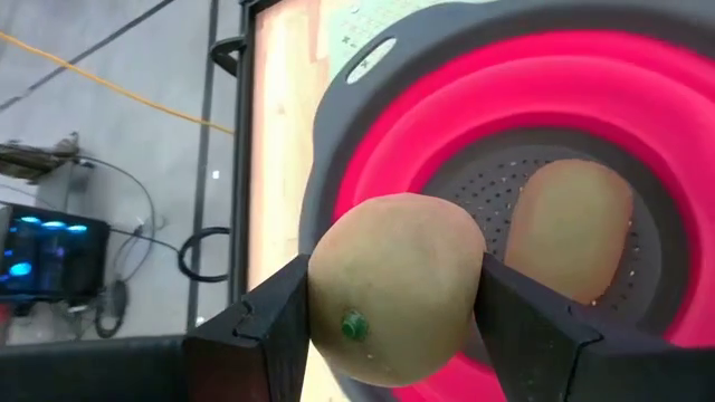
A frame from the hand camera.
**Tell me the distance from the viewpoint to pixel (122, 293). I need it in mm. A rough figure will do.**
2023 millimeters

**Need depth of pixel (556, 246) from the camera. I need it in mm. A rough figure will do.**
153 millimeters

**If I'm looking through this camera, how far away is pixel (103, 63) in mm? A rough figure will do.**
2907 millimeters

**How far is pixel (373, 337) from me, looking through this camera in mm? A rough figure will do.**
85 millimeters

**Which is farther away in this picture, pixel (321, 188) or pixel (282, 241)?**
pixel (282, 241)

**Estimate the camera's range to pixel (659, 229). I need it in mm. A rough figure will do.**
167 millimeters

